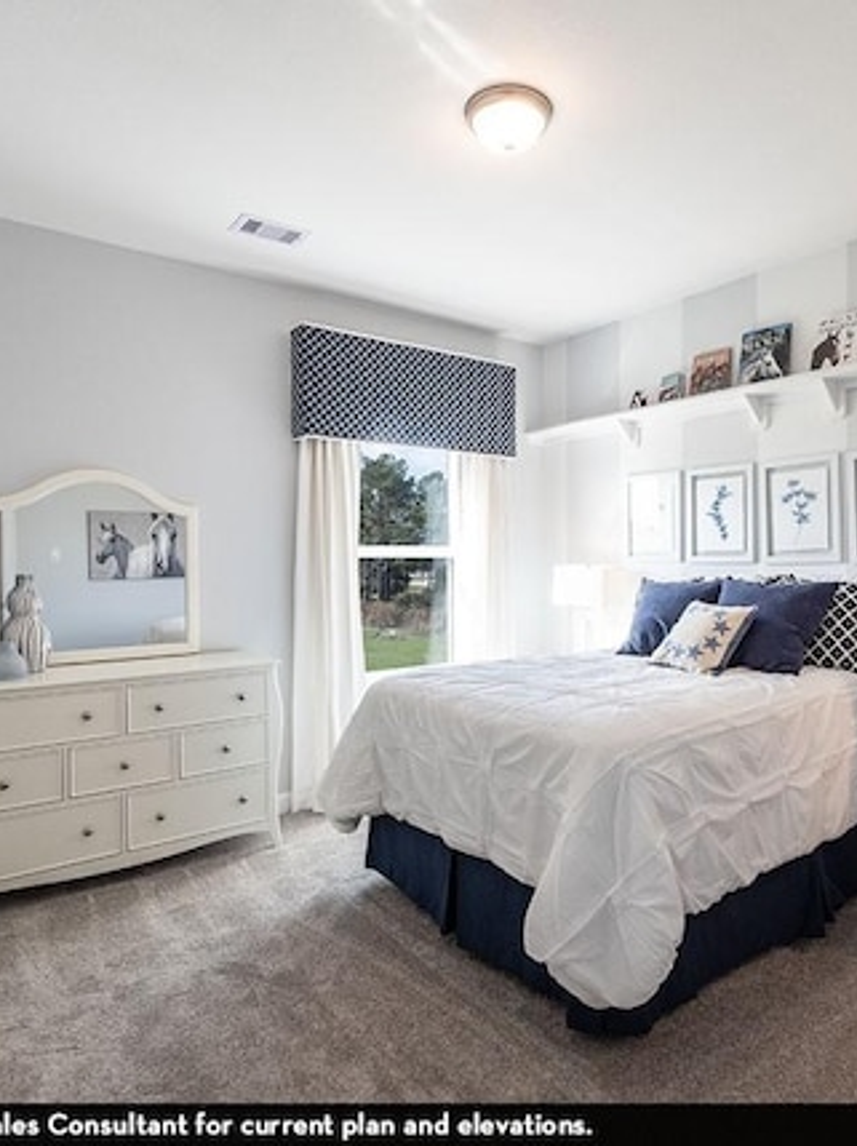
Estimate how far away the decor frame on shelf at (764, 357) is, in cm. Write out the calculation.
Edge pixels: (764, 325), (764, 381)
True size: about 26.7 cm
Size in pixels = 381 - 325 = 56 px
Focal length: about 740 px
Distance = focal length * true size / size in pixels = 740 * 26.7 / 56 = 352.8 cm
